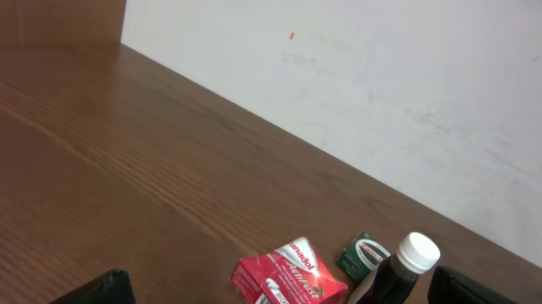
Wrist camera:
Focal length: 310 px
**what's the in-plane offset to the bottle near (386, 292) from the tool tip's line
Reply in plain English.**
Approximately 9.9 centimetres to the right and 14.1 centimetres down.

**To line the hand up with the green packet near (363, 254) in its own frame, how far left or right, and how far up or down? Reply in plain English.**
The sideways and vertical offset from the gripper's axis to the green packet near (363, 254) is 10.4 centimetres to the right and 17.1 centimetres down.

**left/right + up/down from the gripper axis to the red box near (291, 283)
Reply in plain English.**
The alignment correction needed for the red box near (291, 283) in the gripper frame is 1.6 centimetres to the right and 13.3 centimetres down.

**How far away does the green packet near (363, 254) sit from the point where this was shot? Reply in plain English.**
Around 36.2 centimetres.

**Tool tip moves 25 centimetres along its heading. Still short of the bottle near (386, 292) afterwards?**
no

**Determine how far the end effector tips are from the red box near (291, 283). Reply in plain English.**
That's about 18.9 centimetres.

